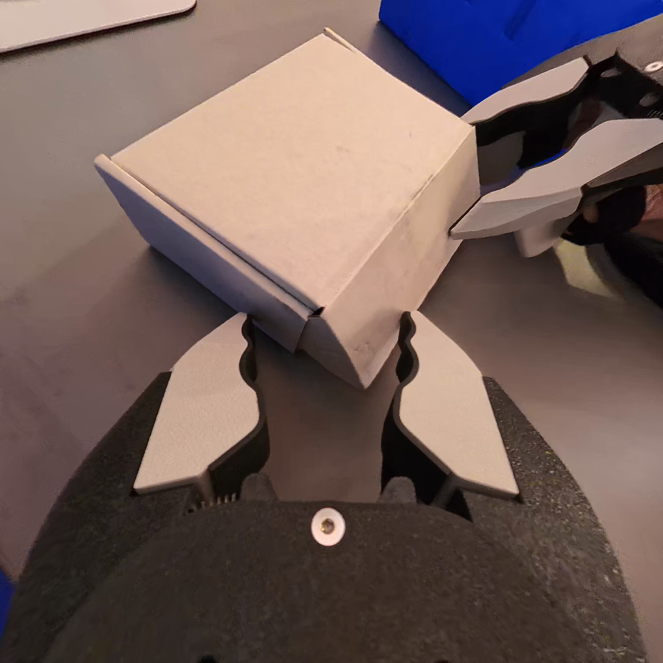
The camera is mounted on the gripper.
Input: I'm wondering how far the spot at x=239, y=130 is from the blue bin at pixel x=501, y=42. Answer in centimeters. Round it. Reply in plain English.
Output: Close to 25cm.
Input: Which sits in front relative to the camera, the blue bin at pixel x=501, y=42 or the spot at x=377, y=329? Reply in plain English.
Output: The spot at x=377, y=329 is closer.
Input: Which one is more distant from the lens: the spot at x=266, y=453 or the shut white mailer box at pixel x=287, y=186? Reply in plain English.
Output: Looks like the shut white mailer box at pixel x=287, y=186.
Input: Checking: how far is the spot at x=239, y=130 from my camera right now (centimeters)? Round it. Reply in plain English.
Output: Looks like 12cm.
